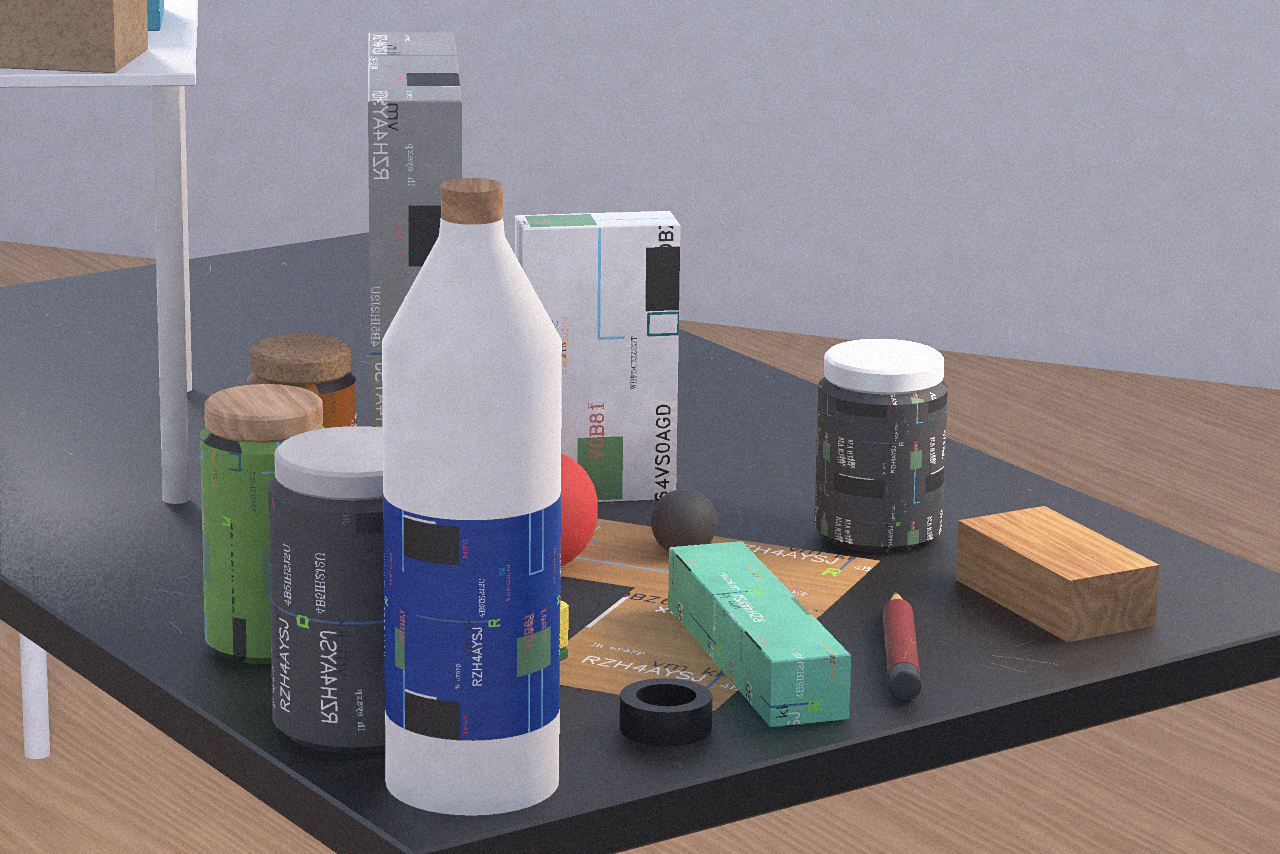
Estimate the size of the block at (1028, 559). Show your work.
Actual span ≈ 13.4 cm
Edges: (958, 524), (1155, 624)
Apparent span = √((1155 - 958)² + (624 - 524)²) = 221 px
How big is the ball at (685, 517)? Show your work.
Actual span ≈ 3.9 cm
Edges: (651, 524), (715, 512)
Apparent span = √((715 - 651)² + (524 - 512)²) = 65 px
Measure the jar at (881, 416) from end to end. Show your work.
Actual span ≈ 13.0 cm
Edges: (877, 552), (884, 339)
Apparent span = √((884 - 877)² + (552 - 339)²) = 213 px
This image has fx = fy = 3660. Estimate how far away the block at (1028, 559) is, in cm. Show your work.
Distance from the camera = focal length × actual span / apparent span = 3660 × 13.4 / 221 = 221.9 cm
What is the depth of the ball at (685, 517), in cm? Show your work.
Distance from the camera = focal length × actual span / apparent span = 3660 × 3.9 / 65 = 219.6 cm
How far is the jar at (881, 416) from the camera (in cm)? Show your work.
Distance from the camera = focal length × actual span / apparent span = 3660 × 13.0 / 213 = 223.4 cm
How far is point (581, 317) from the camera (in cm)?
224.7
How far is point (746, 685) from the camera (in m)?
1.967
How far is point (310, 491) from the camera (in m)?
1.852
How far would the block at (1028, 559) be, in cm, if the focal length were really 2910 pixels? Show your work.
Distance from the camera = focal length × actual span / apparent span = 2910 × 13.4 / 221 = 176.4 cm
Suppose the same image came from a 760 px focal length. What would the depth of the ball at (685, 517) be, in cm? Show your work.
Distance from the camera = focal length × actual span / apparent span = 760 × 3.9 / 65 = 45.6 cm
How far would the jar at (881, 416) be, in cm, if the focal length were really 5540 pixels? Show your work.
Distance from the camera = focal length × actual span / apparent span = 5540 × 13.0 / 213 = 338.1 cm
